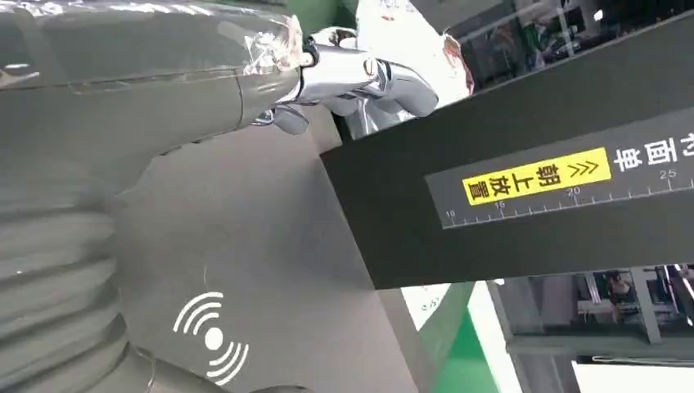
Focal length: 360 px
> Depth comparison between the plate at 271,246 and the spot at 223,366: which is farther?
The plate at 271,246.
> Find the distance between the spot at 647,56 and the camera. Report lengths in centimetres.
About 21.5 centimetres.
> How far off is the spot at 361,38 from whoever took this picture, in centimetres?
About 44.4 centimetres.
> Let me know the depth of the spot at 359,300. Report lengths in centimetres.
About 37.1 centimetres.
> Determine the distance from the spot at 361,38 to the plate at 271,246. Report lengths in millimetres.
About 298 millimetres.
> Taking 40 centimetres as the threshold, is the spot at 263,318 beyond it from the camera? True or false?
False.
